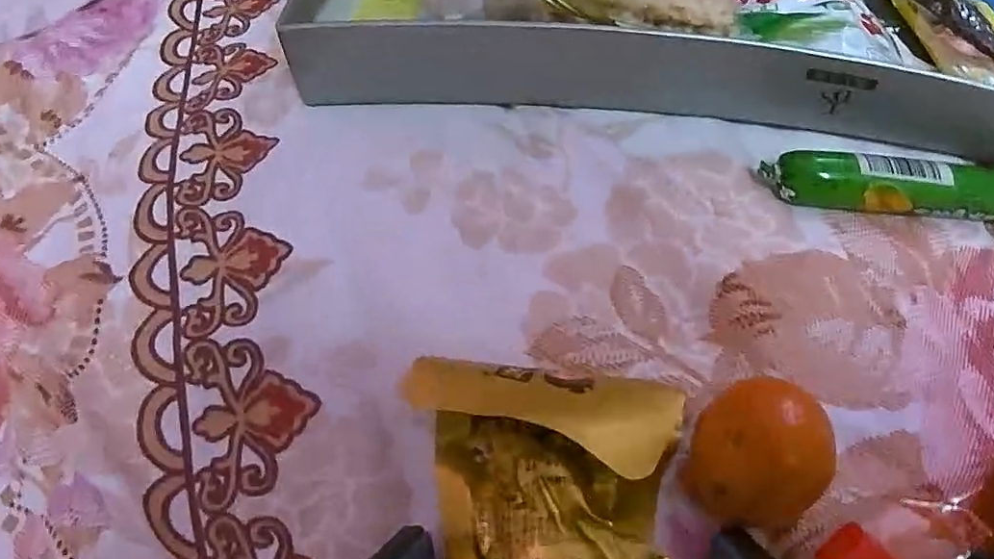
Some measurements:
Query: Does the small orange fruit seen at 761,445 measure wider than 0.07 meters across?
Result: no
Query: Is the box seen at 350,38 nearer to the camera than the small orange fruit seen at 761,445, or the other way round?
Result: The nearer one is the small orange fruit.
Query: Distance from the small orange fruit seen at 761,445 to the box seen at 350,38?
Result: Close to 17.3 centimeters.
